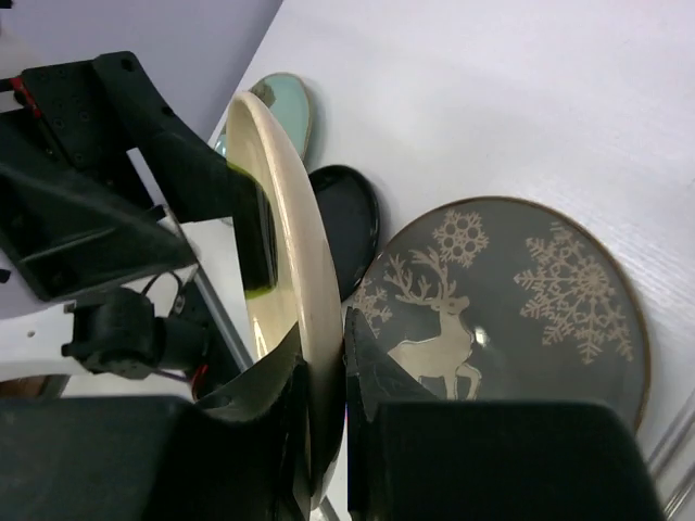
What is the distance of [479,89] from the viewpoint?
350mm

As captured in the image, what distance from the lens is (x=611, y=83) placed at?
0.923 ft

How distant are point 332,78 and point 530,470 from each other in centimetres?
50.9

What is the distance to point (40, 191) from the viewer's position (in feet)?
0.575

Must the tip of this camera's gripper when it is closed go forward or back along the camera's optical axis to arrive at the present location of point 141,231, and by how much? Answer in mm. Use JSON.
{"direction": "forward", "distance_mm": 25}

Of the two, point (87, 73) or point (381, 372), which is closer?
point (381, 372)

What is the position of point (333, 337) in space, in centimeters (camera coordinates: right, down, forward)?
(-0.4, 1.9, 10.9)

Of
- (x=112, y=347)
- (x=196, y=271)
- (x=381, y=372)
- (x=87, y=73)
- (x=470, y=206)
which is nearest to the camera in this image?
(x=381, y=372)

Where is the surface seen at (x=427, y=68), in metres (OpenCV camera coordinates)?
(0.072, -0.179, 0.393)

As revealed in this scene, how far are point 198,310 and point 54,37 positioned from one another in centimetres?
38.1

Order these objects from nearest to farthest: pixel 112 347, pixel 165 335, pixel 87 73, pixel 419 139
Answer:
pixel 87 73 < pixel 419 139 < pixel 112 347 < pixel 165 335

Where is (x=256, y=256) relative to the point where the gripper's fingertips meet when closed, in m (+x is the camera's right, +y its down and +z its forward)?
(-0.041, -0.023, 0.065)

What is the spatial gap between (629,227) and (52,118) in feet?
1.064

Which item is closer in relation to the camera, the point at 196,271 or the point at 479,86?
the point at 479,86

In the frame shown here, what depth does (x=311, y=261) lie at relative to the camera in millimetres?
109

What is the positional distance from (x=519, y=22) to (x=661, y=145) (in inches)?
6.16

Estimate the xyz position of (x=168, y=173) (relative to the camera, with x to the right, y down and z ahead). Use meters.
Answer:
(-0.103, -0.052, 0.244)

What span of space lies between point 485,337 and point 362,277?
4.77 inches

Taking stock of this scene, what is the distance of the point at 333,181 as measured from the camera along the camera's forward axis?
43.0cm

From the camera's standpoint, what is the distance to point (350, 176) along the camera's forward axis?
16.15 inches

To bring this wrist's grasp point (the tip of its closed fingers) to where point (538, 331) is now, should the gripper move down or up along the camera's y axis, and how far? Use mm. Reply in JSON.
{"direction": "down", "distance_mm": 24}

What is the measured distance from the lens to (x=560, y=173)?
291mm

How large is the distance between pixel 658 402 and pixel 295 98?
45.2cm

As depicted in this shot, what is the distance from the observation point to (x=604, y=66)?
0.941ft

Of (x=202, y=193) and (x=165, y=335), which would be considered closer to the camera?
(x=202, y=193)

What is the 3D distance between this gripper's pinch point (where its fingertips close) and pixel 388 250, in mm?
210

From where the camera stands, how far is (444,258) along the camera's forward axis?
1.071 ft
